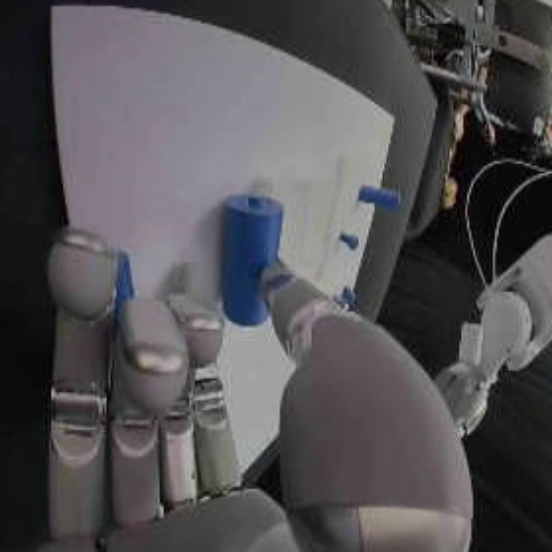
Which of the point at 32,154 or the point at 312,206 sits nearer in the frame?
the point at 32,154

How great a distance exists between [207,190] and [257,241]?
0.034 meters

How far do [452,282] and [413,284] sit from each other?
24.32 inches

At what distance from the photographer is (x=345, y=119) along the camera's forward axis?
226 millimetres

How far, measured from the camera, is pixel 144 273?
12.0cm

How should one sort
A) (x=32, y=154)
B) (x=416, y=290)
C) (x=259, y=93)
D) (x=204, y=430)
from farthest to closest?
(x=416, y=290) → (x=259, y=93) → (x=204, y=430) → (x=32, y=154)

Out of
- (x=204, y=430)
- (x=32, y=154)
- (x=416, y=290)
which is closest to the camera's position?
(x=32, y=154)

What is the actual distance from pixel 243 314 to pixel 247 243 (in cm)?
3.7

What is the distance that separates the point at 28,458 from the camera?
0.277ft

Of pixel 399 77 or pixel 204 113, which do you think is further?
pixel 399 77

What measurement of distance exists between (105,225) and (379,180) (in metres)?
0.351

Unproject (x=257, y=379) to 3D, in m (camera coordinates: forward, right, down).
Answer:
(0.250, -0.017, 0.080)

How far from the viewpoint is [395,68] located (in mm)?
299

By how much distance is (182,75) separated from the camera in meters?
0.103

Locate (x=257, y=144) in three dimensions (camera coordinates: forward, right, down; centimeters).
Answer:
(15.4, -1.0, -6.3)

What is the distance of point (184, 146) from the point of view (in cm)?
11.6

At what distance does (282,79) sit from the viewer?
151 mm

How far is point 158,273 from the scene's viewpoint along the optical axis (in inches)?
5.00

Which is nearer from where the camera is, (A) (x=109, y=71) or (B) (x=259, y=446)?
(A) (x=109, y=71)

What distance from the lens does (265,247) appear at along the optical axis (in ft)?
0.476

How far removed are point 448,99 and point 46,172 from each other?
5.299ft

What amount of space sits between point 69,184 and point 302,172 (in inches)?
6.16

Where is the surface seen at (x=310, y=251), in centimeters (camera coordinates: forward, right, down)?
(24.9, 3.2, -1.9)
